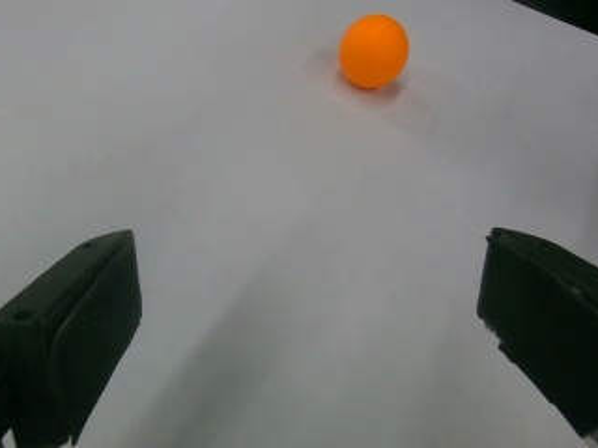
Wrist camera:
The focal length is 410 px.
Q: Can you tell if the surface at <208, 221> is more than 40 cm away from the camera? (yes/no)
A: no
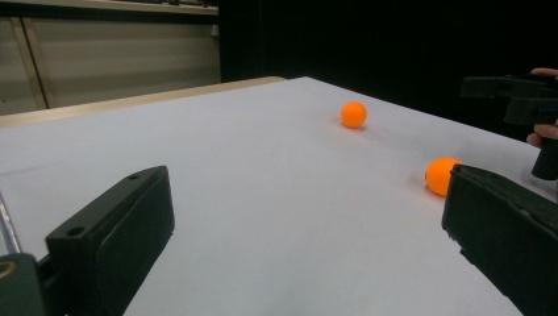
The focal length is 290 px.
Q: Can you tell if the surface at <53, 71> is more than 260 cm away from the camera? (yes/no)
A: no
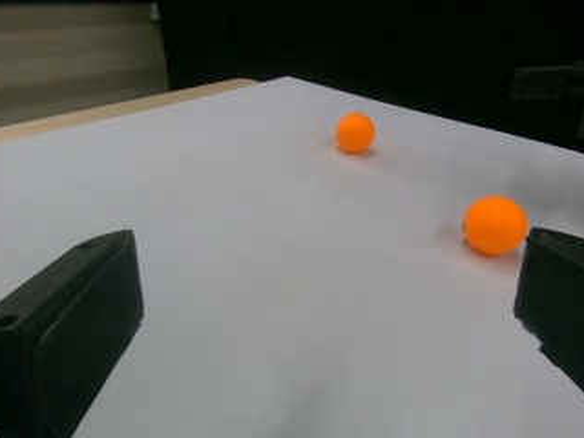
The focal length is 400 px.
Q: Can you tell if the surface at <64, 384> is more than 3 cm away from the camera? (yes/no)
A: yes
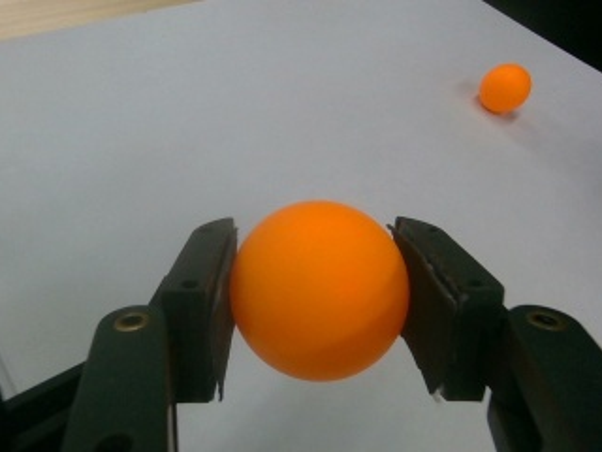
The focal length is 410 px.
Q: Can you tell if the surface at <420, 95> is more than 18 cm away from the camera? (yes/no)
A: yes
